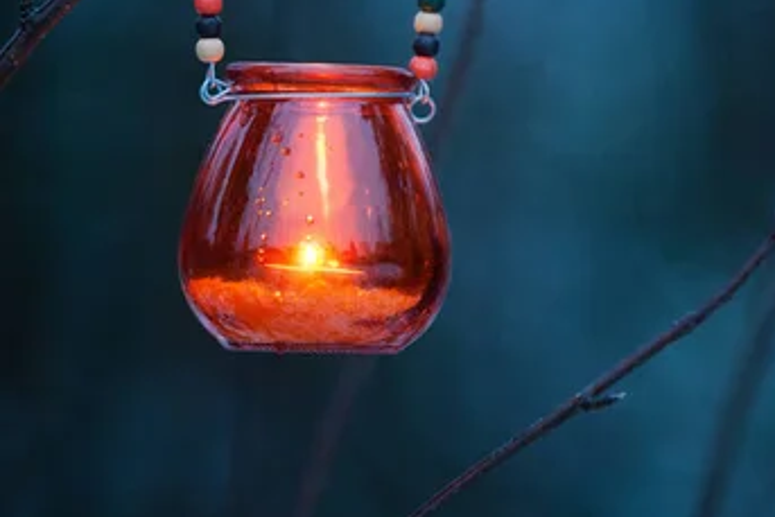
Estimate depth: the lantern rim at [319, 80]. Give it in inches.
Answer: Approximately 27.6 inches
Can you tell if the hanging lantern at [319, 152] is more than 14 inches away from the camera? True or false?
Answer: True
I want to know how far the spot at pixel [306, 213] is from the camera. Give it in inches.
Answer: Approximately 27.1 inches
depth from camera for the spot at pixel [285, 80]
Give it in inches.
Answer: Approximately 27.6 inches
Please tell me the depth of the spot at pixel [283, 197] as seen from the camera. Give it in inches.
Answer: Approximately 27.2 inches
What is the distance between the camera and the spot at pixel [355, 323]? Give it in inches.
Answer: Approximately 27.5 inches
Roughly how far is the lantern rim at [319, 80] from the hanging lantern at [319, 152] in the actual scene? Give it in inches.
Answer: Approximately 0.8 inches
